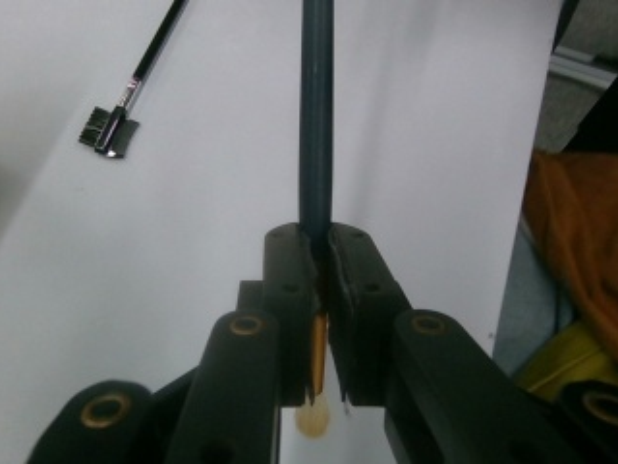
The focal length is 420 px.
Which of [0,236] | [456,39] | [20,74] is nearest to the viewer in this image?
[0,236]

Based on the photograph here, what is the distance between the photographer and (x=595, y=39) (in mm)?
1415

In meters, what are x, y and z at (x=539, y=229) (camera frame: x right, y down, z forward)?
(0.153, -0.002, 0.292)

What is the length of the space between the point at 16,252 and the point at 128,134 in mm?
82

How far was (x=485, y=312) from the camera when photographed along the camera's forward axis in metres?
0.213

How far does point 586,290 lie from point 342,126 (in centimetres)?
17.7

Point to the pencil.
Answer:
(315, 116)

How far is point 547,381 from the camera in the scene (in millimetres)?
254

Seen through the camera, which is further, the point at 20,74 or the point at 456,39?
the point at 456,39

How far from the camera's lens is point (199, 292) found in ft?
0.646

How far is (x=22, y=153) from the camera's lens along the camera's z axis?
0.207 meters

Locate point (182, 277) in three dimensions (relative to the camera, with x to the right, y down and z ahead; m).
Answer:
(-0.061, 0.022, 0.198)

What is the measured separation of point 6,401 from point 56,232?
78 mm

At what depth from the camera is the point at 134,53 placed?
0.781 ft

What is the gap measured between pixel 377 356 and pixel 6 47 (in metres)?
0.276

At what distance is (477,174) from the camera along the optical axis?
24.2 centimetres

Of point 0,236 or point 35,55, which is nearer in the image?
point 0,236

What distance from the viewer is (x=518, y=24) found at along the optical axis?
0.941 feet

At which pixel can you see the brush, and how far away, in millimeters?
[118, 115], 218 millimeters
